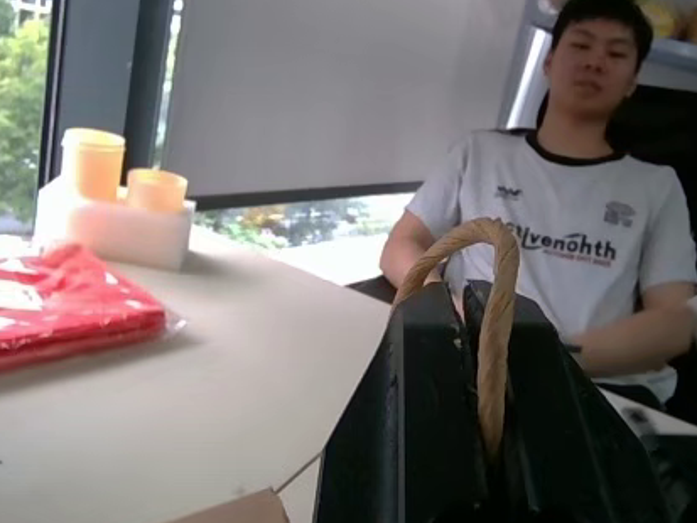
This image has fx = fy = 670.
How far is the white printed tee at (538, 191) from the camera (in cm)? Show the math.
Real size ≈ 40.5 cm
Endpoints: (469, 136), (656, 284)
Size in pixels = √((656 − 469)² + (284 − 136)²) = 238 px
Depth = focal length × real size / size in pixels = 670 × 40.5 / 238 = 114.0 cm
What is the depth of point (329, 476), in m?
0.063
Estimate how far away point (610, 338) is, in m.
0.959
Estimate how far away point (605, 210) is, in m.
1.066
